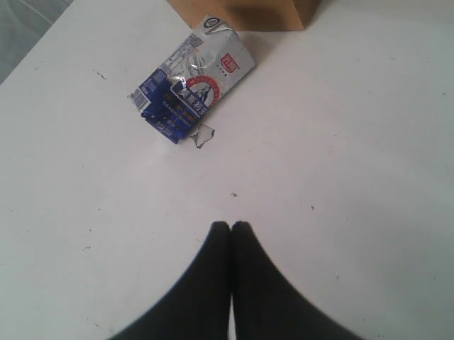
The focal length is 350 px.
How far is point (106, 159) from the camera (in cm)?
35.9
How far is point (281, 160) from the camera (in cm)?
25.1
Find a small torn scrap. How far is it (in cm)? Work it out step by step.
Pixel: (206, 134)
Edges: (194, 143), (210, 127)
Span in the image = √((210 − 194)² + (143 − 127)²) = 23 px
True span ≈ 2.0 cm
Distance from the camera = focal length × true span ÷ span in the image = 350 × 2.0 ÷ 23 = 30.4 cm
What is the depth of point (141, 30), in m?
0.450
